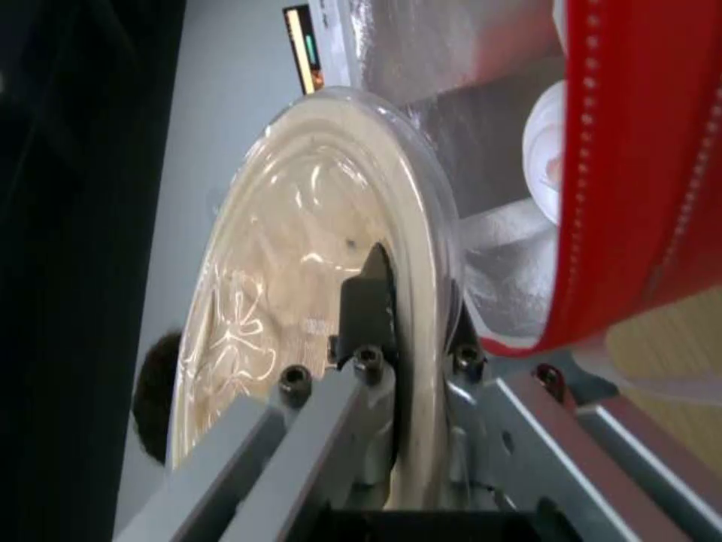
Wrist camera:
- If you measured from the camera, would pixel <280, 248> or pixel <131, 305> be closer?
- Pixel <280, 248>
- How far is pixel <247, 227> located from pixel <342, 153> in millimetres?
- 71 mm
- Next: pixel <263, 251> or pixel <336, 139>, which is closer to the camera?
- Pixel <336, 139>
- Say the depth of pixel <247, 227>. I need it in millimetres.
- 199 mm
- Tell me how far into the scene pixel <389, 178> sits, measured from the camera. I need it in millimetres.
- 136 mm
